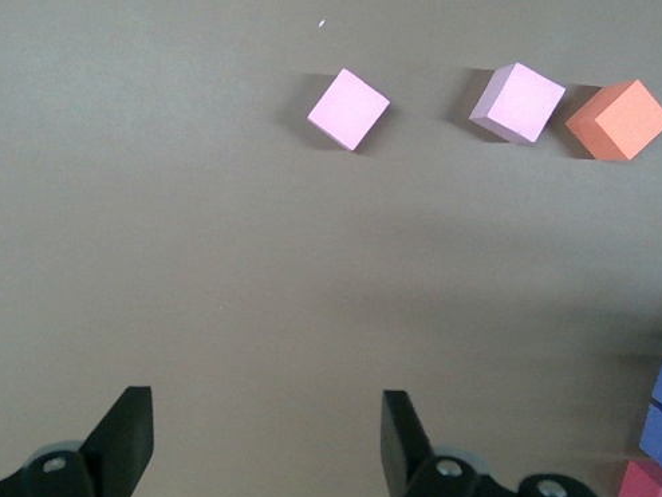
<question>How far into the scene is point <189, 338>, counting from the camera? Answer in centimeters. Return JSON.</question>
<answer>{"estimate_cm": 63.3}</answer>
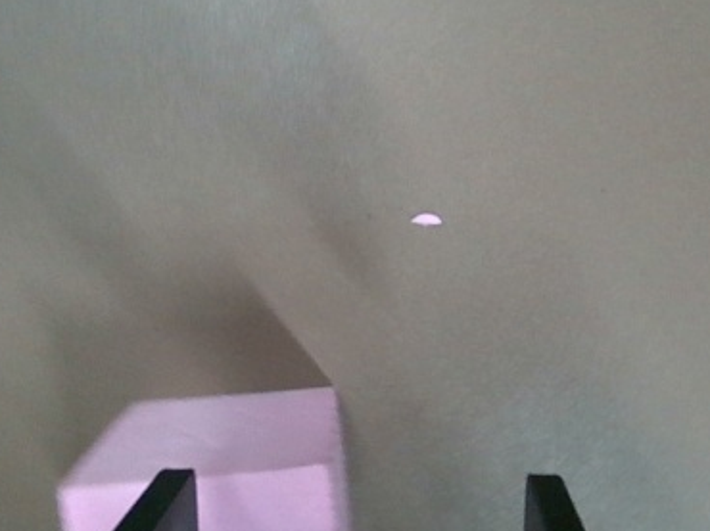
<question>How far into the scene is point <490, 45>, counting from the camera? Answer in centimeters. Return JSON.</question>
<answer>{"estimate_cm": 22.3}</answer>
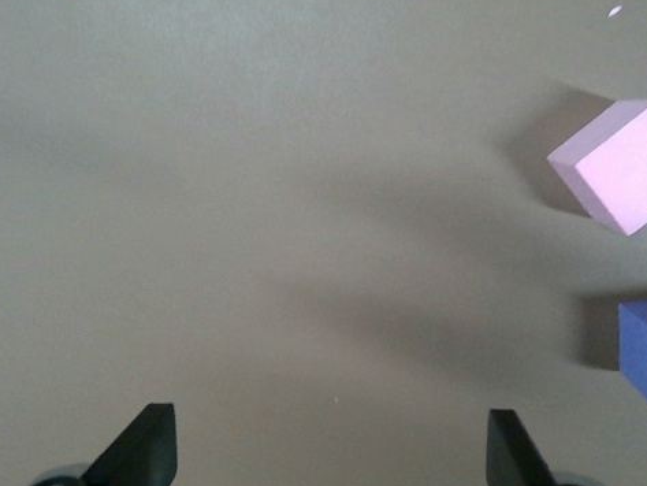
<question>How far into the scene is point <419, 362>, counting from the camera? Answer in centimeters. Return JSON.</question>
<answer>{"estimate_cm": 41.7}</answer>
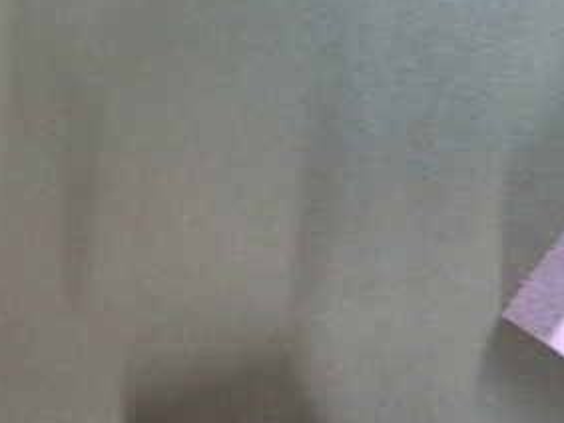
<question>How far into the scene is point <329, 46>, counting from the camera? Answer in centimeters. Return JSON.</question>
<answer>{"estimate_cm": 23.5}</answer>
